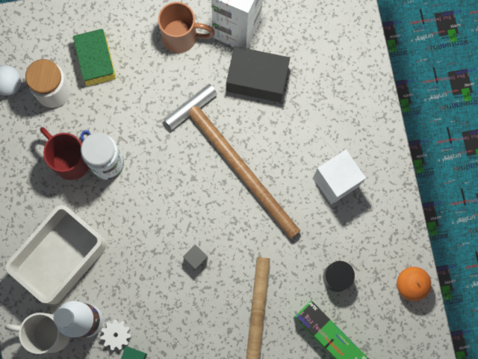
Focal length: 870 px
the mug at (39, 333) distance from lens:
5.2 feet
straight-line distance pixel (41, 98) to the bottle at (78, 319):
1.4 feet
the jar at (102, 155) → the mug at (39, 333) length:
1.2 feet
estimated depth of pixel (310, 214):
5.4 feet
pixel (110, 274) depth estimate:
5.3 feet
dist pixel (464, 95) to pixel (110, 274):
3.9 feet
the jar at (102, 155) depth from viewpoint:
5.0 feet
